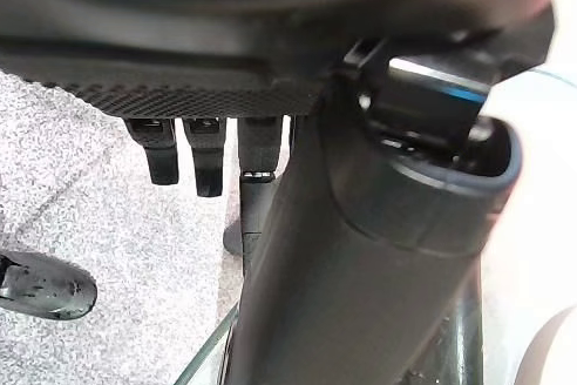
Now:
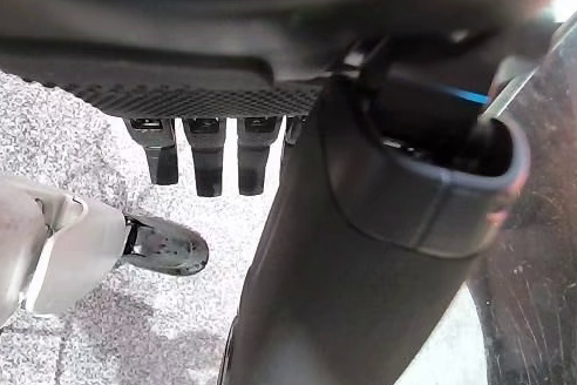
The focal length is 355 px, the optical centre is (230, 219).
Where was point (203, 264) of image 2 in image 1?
[89, 307]
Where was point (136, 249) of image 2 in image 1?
[3, 292]
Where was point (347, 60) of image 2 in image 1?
on the gripper
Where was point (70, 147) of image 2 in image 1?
out of view
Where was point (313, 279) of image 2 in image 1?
on the gripper
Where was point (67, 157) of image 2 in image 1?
out of view
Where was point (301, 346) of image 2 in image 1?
on the gripper
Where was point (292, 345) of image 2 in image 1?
on the gripper
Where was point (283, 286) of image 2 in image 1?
on the gripper
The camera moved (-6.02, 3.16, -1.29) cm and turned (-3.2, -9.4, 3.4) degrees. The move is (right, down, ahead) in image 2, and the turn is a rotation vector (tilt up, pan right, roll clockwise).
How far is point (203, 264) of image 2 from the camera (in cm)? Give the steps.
Same point in image 1: (89, 307)
Lens distortion: small
Without the rotation = (89, 307) rotated by (3.2, 9.4, -3.4) degrees = (159, 289)
Parallax in x = 159 - 203 = -44 px
Pixels from centre = 159 - 230 = -71 px
Depth = (focal length * move right - pixels from centre * move ahead) / parallax = (355 * (-6.02) - (-71) * (-1.29)) / (-44) = (-2137.1 - 91.59) / (-44) = -2228.69 / (-44) = 50.7 cm
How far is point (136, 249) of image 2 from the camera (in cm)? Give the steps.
Same point in image 1: (3, 292)
Lens distortion: small
Without the rotation = (3, 292) rotated by (3.2, 9.4, -3.4) degrees = (83, 277)
Parallax in x = 83 - 136 = -53 px
Pixels from centre = 83 - 230 = -147 px
Depth = (focal length * move right - pixels from centre * move ahead) / parallax = (355 * (-6.02) - (-147) * (-1.29)) / (-53) = (-2137.1 - 189.63) / (-53) = -2326.73 / (-53) = 43.9 cm
